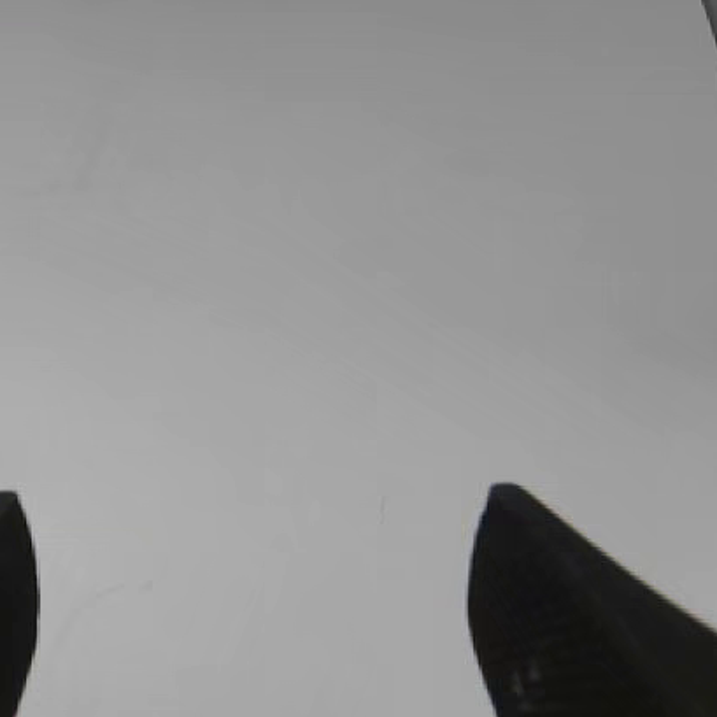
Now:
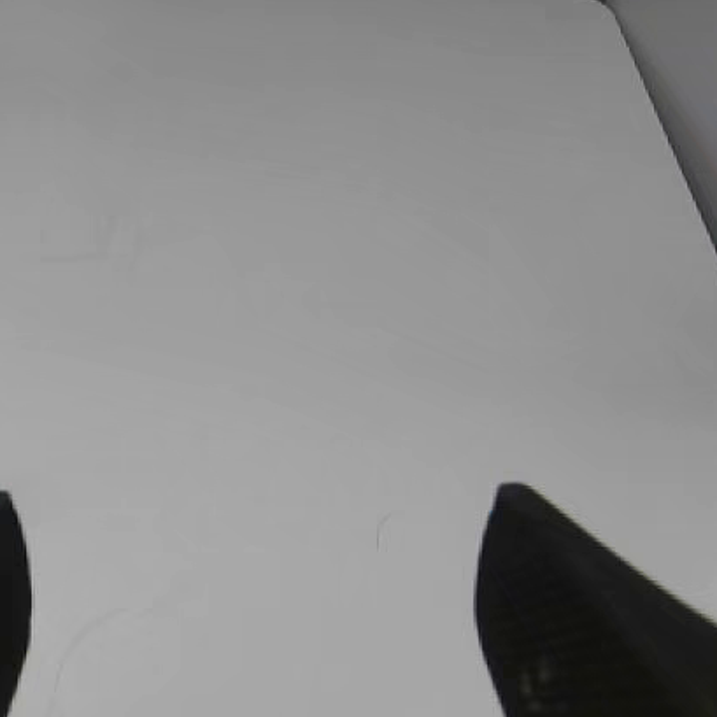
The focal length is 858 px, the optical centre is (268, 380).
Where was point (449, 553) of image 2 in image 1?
[457, 523]
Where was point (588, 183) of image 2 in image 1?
[624, 92]
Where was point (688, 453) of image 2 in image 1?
[713, 410]
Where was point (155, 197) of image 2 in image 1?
[144, 112]
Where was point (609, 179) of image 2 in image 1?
[648, 88]
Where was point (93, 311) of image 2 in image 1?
[78, 250]
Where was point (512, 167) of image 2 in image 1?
[542, 73]
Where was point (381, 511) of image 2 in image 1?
[386, 477]
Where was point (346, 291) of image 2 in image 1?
[354, 226]
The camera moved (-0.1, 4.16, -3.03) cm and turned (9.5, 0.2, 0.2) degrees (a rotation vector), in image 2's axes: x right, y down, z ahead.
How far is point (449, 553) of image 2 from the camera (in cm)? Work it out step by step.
In image 1: (457, 523)
Lens distortion: small
Corrected for the turn = (457, 523) rotated by (-9.5, -0.2, -0.2) degrees = (463, 674)
Parallax in y = 674 - 553 = 121 px
Pixels from centre = 674 - 380 = 294 px
Depth = (focal length * move down - pixels from centre * move ahead) / parallax = (858 * 4.16 - 294 * (-3.03)) / 121 = (3569.28 - (-890.82)) / 121 = 4460.1 / 121 = 36.9 cm
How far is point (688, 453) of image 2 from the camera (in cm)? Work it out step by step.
In image 1: (713, 410)
Lens distortion: small
Corrected for the turn = (713, 410) rotated by (-9.5, -0.2, -0.2) degrees = (718, 553)
Parallax in y = 553 - 453 = 100 px
Pixels from centre = 553 - 380 = 173 px
Depth = (focal length * move down - pixels from centre * move ahead) / parallax = (858 * 4.16 - 173 * (-3.03)) / 100 = (3569.28 - (-524.19)) / 100 = 4093.47 / 100 = 40.9 cm
